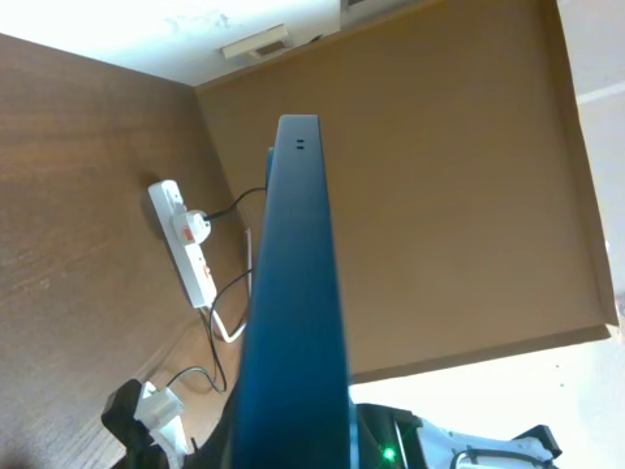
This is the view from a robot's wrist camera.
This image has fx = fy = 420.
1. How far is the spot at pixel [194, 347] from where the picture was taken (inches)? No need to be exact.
roughly 25 inches
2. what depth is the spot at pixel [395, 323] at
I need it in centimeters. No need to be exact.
roughly 108 centimeters
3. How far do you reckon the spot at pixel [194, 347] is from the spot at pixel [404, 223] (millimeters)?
roughly 582 millimeters
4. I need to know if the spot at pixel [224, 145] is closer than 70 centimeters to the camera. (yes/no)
no
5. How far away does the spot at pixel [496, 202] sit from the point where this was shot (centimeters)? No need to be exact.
roughly 98 centimeters
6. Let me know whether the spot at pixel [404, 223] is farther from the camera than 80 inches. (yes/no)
no
